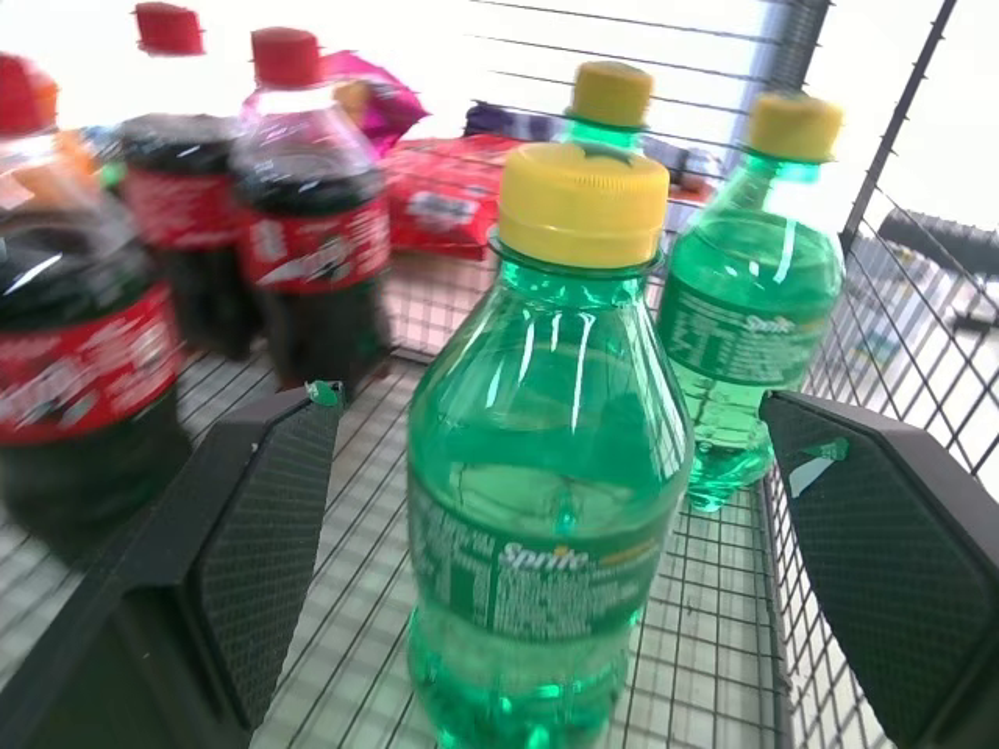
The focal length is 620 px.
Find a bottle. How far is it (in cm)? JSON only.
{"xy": [564, 542], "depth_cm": 11.4}
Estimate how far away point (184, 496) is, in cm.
6.4
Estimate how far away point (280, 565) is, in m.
0.075
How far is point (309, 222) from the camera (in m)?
0.247
